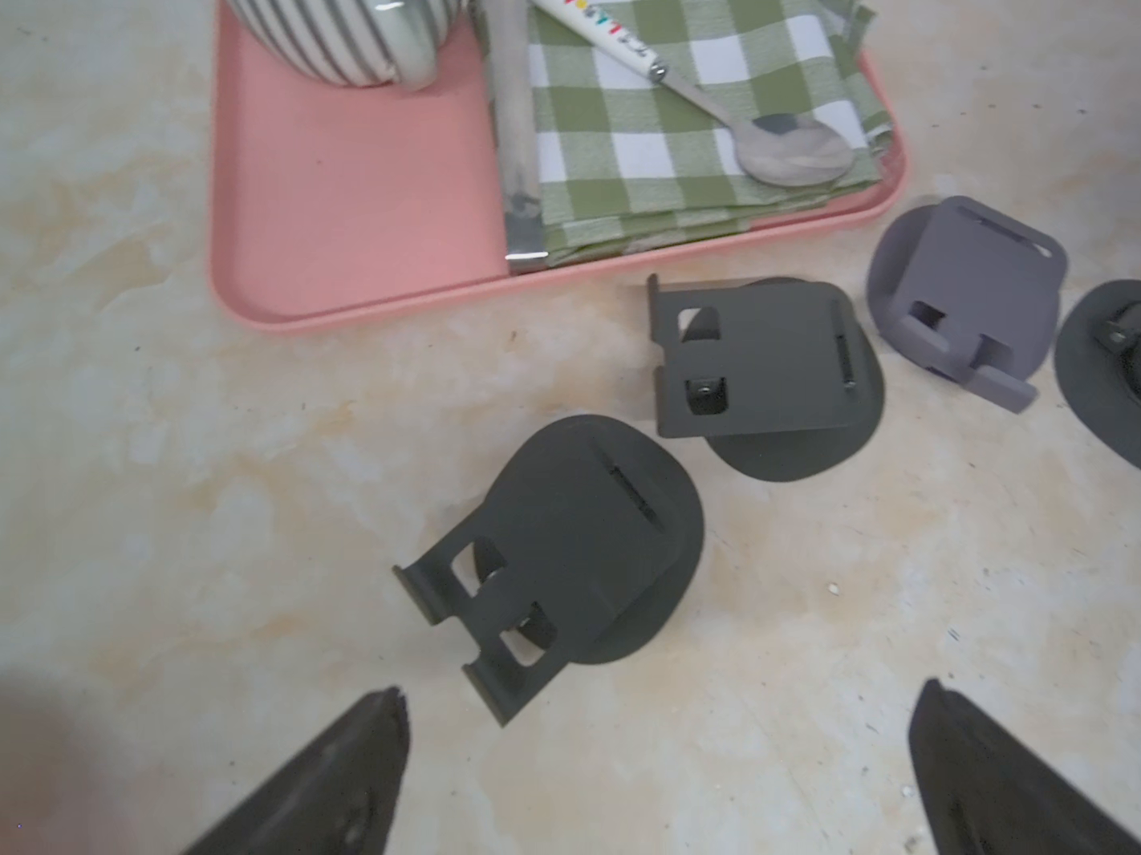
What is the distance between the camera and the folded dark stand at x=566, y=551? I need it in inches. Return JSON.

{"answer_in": 7.3}

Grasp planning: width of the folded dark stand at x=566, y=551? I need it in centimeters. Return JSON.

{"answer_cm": 9.2}

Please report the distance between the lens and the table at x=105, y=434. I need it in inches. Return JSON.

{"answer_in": 8.2}

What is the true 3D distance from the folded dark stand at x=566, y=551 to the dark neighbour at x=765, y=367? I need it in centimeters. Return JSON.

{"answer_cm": 9.6}

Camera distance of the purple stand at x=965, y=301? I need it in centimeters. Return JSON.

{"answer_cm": 21.7}

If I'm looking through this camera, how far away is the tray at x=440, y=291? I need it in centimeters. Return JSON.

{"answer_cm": 23.1}

